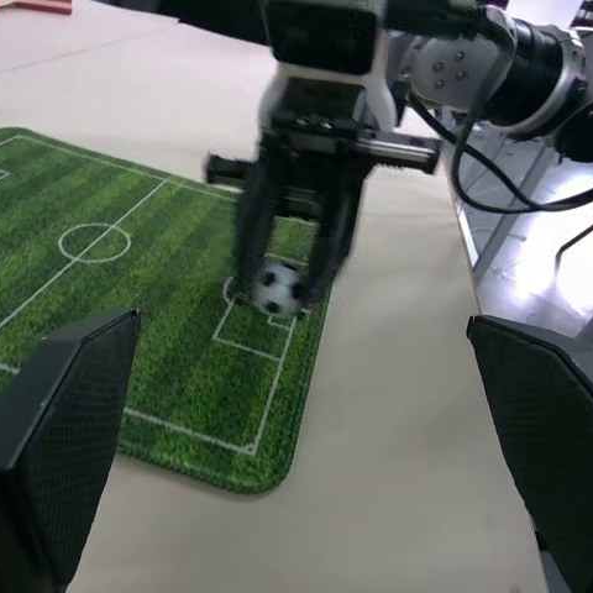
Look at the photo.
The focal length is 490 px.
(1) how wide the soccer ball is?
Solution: 1.9 cm
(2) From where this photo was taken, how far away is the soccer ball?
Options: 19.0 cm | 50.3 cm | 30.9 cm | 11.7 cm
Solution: 19.0 cm
